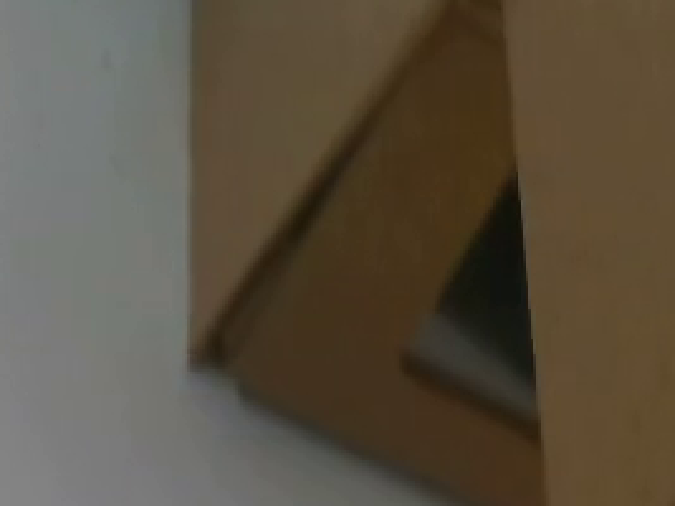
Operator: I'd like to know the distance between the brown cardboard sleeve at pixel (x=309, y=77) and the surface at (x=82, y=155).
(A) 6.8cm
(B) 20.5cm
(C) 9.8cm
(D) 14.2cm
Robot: C
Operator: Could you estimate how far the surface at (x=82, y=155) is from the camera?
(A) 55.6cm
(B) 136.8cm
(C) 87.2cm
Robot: A
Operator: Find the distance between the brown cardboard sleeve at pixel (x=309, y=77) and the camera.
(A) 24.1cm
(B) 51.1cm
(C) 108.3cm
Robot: B
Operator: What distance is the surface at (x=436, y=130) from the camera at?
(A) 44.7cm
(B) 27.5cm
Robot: A
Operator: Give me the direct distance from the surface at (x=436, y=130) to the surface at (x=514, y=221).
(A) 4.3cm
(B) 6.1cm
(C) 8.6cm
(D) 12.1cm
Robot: A
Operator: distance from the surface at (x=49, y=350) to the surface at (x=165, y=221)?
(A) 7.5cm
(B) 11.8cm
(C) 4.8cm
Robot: B
